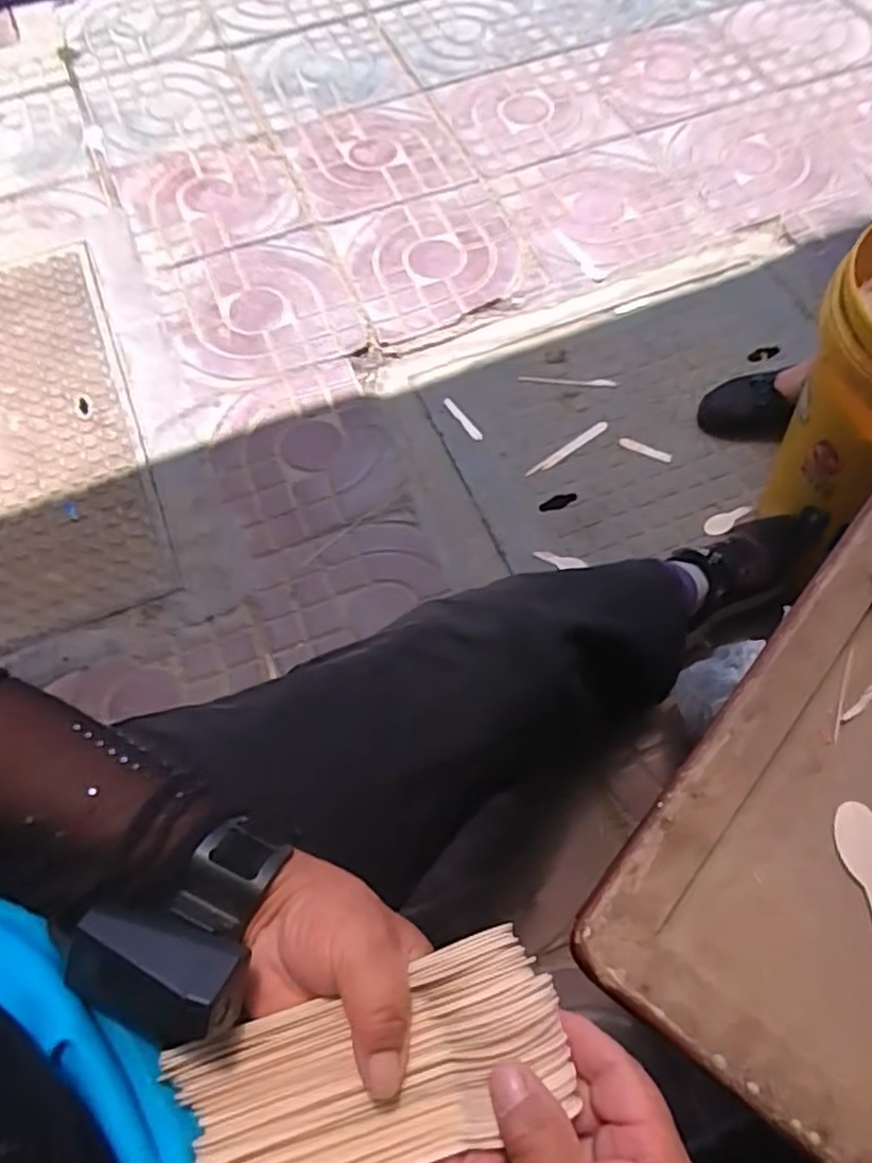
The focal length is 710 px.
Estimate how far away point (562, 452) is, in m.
1.050
